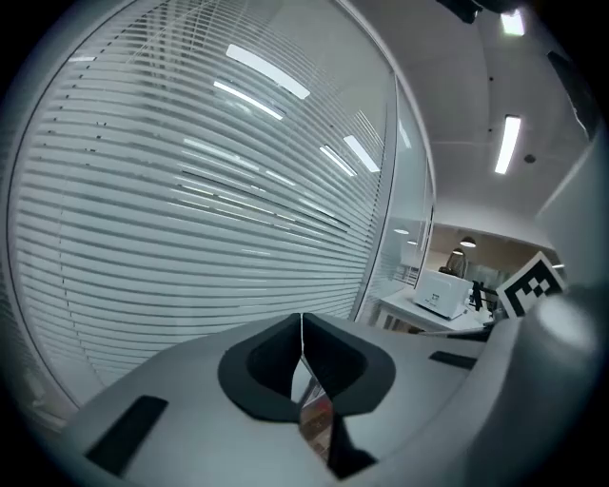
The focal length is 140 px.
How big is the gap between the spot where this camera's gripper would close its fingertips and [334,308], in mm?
419

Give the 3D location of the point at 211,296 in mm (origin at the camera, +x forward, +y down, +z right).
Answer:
(204, 88, -150)

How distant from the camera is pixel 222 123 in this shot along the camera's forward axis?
0.161m

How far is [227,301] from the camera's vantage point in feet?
0.735

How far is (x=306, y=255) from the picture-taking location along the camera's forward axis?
332mm

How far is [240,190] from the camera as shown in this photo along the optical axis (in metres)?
0.210

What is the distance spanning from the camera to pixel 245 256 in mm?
236

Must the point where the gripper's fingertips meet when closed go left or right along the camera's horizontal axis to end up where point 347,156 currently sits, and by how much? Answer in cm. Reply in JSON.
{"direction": "right", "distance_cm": 11.2}

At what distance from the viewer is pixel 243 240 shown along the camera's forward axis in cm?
22.7

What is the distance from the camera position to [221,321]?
219mm

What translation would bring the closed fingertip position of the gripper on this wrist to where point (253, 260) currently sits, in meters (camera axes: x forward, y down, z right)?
(0.138, -0.022, -0.097)

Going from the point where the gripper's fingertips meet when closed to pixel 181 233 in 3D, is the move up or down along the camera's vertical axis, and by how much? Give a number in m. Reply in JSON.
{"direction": "up", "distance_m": 0.066}

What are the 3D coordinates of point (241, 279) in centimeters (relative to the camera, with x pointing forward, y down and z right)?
(23.7, 6.4, -10.9)

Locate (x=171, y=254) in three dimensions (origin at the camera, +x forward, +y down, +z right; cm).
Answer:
(15.8, 1.6, -18.2)

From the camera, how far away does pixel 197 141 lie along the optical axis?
15.0 cm

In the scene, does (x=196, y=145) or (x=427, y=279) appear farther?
(x=427, y=279)

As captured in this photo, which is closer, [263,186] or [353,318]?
[263,186]

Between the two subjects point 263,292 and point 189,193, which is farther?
point 263,292

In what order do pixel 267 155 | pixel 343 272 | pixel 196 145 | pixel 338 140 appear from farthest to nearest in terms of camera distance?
pixel 343 272 > pixel 338 140 > pixel 267 155 > pixel 196 145

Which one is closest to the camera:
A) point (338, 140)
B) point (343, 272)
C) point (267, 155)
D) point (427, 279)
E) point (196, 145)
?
point (196, 145)

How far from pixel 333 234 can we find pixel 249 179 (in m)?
0.248

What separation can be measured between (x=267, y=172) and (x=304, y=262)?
0.206m

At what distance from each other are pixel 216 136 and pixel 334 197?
28.1 cm

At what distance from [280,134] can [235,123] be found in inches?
3.24

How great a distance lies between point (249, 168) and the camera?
0.212m

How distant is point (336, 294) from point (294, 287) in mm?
200

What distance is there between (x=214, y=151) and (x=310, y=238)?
0.249 m
